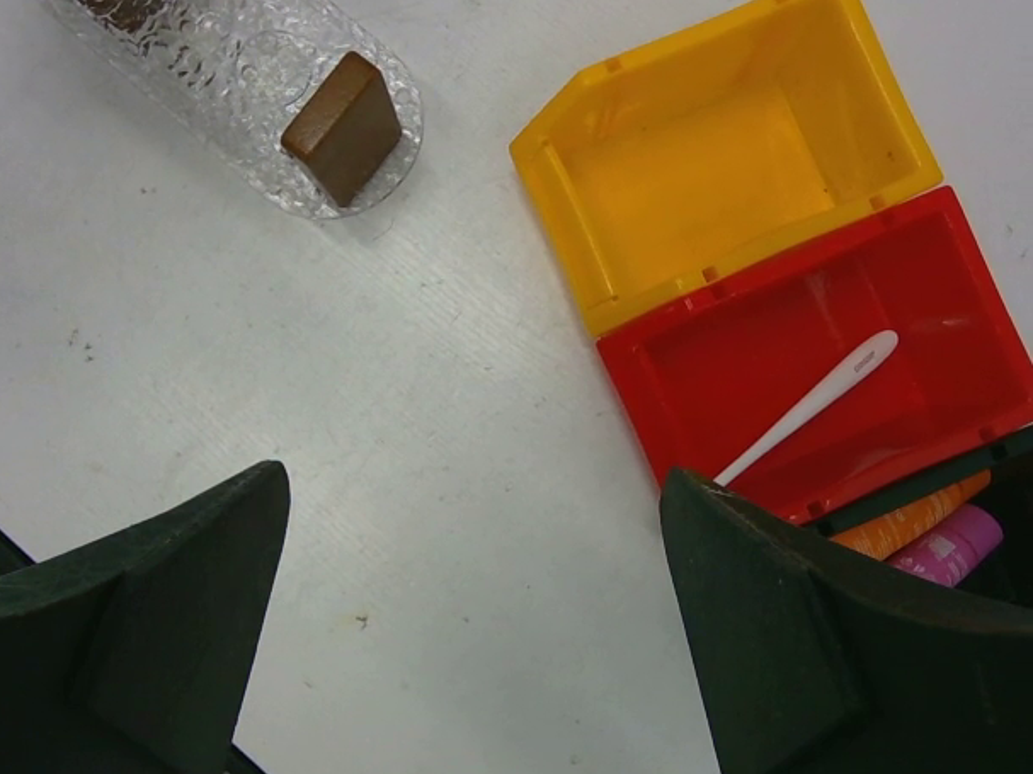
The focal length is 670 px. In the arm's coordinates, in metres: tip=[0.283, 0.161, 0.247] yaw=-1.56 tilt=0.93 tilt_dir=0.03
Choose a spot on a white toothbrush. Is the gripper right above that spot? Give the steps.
White toothbrush: at (868, 356)
Going straight down, the gripper lands at: (491, 453)
Offset right in the picture ≈ 0.214 m
Offset up in the picture ≈ 0.055 m
Picture right, in the arm's axes = (cos(yaw), sin(yaw)) = (cos(-1.56), sin(-1.56)) = (0.011, -1.000)
Picture up, in the arm's axes = (-sin(yaw), cos(yaw)) = (1.000, 0.011)
Move = offset right × picture right + offset up × picture up = 0.214 × (0.011, -1.000) + 0.055 × (1.000, 0.011) = (0.057, -0.213) m
Goal = tip + move = (0.283, 0.161) + (0.057, -0.213) = (0.340, -0.052) m
Distance to move = √(0.057² + (-0.213)²) = 0.220 m
Lined up (within 0.02 m)? 0.220 ≥ 0.02, so no
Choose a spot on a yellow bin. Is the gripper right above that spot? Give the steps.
Yellow bin: at (751, 133)
Going straight down, the gripper lands at: (491, 453)
Offset right in the picture ≈ 0.155 m
Offset up in the picture ≈ 0.190 m
Picture right, in the arm's axes = (cos(yaw), sin(yaw)) = (cos(-1.56), sin(-1.56)) = (0.011, -1.000)
Picture up, in the arm's axes = (-sin(yaw), cos(yaw)) = (1.000, 0.011)
Move = offset right × picture right + offset up × picture up = 0.155 × (0.011, -1.000) + 0.190 × (1.000, 0.011) = (0.192, -0.153) m
Goal = tip + move = (0.283, 0.161) + (0.192, -0.153) = (0.475, 0.008) m
Distance to move = √(0.192² + (-0.153)²) = 0.246 m
Lined up (within 0.02 m)? 0.246 ≥ 0.02, so no
